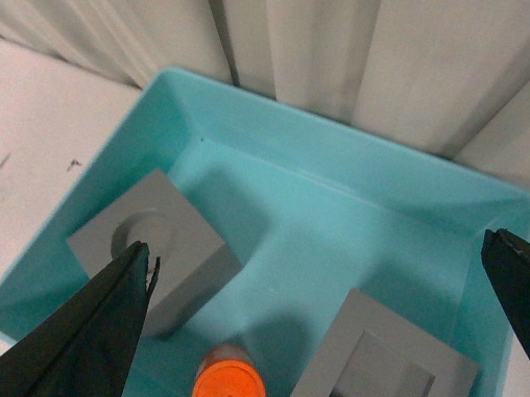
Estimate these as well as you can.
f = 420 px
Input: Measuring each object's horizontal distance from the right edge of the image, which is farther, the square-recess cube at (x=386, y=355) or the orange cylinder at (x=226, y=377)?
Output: The orange cylinder
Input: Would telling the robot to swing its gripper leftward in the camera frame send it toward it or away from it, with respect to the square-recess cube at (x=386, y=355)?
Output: Away from it
